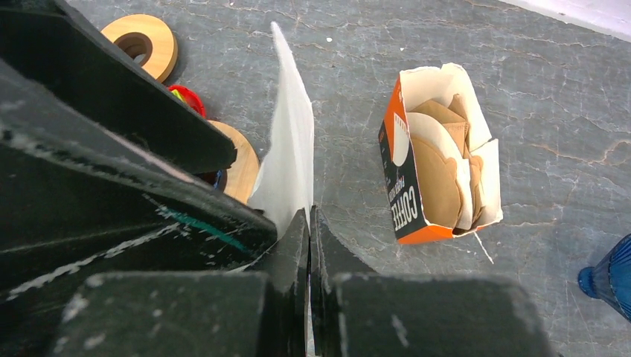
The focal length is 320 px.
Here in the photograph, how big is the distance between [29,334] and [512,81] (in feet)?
1.578

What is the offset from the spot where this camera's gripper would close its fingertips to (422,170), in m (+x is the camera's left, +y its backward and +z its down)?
(-0.101, -0.146, -0.025)

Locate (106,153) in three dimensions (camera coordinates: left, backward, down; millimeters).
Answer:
(40, -61, -5)

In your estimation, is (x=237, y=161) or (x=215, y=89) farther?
(x=215, y=89)

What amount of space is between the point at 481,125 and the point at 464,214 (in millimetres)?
74

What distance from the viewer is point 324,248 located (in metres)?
0.096

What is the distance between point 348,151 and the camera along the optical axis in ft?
1.293

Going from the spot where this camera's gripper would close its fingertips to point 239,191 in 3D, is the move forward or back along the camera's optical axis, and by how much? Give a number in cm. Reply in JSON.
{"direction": "forward", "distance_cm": 14.1}

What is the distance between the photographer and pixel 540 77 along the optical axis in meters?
0.400

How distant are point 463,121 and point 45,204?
28.6 centimetres

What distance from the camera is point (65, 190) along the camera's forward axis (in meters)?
0.064

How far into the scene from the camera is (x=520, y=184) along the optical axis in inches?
14.49

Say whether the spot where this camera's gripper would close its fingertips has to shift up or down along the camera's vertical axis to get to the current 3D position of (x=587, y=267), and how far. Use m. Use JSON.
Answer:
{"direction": "down", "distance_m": 0.077}

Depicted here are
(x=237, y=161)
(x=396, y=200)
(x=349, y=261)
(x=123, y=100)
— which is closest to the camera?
(x=349, y=261)

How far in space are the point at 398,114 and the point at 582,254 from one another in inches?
10.22

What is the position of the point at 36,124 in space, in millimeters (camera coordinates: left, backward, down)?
(44, -50, -9)

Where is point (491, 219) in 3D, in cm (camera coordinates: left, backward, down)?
(-13.2, -23.8, 3.0)

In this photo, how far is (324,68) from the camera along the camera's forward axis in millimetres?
427

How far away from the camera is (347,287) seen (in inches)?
1.32

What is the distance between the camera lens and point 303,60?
1.416 feet

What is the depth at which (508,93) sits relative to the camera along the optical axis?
0.397m

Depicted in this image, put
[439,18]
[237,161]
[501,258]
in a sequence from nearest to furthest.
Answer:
[237,161], [501,258], [439,18]

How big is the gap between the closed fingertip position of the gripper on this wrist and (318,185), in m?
0.237

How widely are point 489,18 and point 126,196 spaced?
19.74 inches

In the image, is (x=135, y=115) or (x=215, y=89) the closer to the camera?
(x=135, y=115)

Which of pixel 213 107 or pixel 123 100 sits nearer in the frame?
pixel 123 100

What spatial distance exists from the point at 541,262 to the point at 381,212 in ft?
0.585
